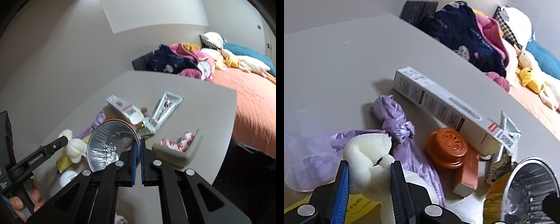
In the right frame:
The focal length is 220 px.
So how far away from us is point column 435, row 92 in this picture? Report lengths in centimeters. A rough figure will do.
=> 25 cm
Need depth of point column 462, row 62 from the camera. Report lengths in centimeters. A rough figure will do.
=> 45 cm
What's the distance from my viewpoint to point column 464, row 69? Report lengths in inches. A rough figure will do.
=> 17 in
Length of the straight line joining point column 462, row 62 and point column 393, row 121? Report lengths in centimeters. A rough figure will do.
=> 28 cm
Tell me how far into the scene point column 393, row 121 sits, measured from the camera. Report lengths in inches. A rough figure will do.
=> 9 in
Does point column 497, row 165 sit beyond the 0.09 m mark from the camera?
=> yes
